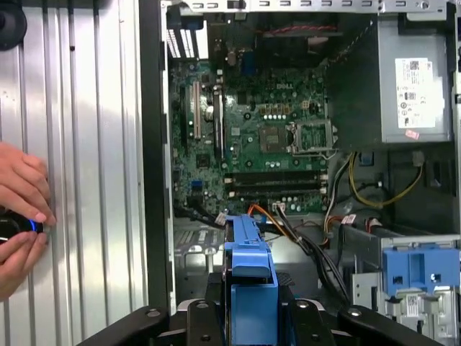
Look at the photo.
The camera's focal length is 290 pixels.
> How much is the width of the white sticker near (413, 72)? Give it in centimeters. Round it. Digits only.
4
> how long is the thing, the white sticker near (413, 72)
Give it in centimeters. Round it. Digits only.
8
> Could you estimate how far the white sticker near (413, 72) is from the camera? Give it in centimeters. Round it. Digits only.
32
